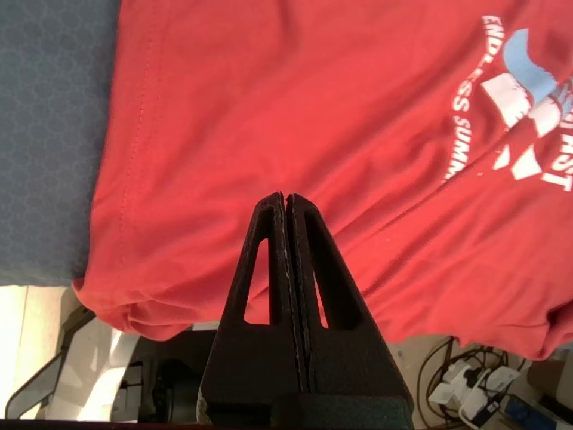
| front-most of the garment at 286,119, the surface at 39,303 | the garment at 286,119 |
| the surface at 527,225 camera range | 0.315m |
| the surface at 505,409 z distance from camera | 1.280m |
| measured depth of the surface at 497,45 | 0.255m |
